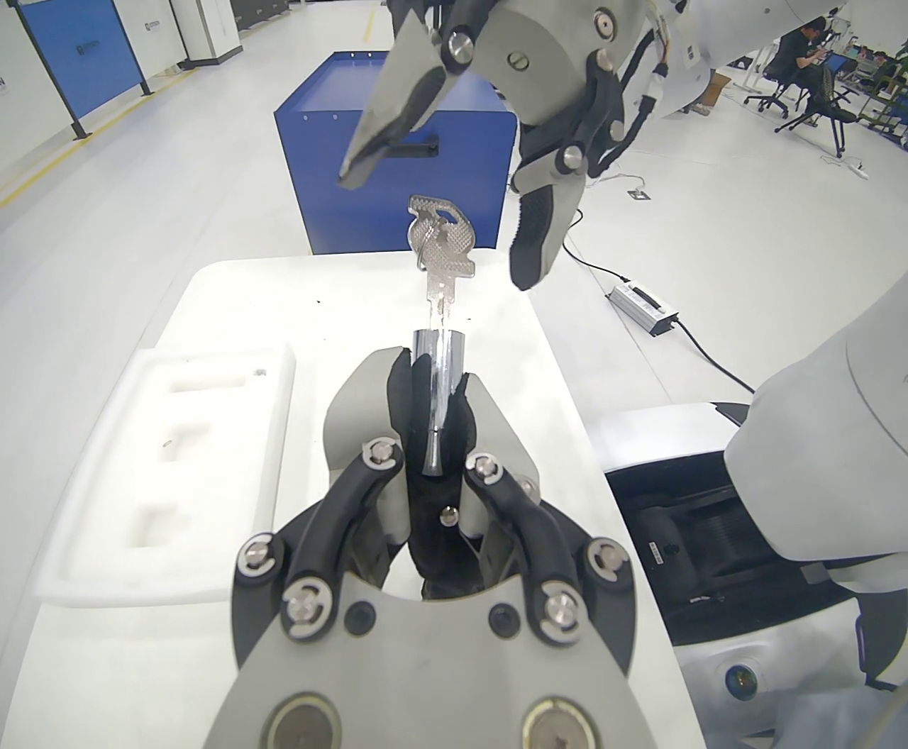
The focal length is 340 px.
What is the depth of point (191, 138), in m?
2.670
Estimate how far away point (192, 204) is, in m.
1.972
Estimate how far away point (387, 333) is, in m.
0.525
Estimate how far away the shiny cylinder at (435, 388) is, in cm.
11.6
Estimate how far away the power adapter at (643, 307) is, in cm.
138.9
